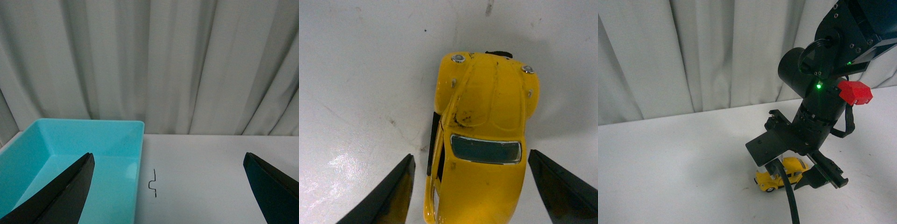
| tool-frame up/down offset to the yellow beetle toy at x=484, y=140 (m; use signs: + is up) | 0.019 |
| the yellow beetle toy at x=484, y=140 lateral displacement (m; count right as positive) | 0.008 |
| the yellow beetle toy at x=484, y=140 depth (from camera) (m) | 0.081 |
